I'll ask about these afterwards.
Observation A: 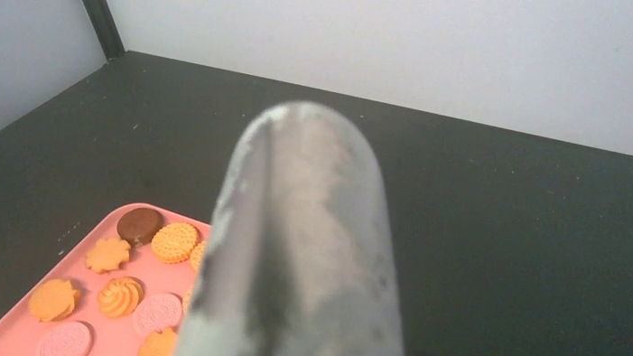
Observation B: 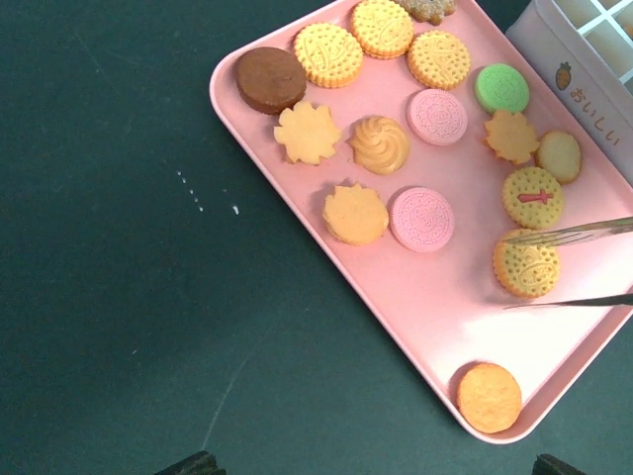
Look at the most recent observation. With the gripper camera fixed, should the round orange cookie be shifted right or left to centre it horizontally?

Left

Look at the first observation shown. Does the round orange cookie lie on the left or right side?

Left

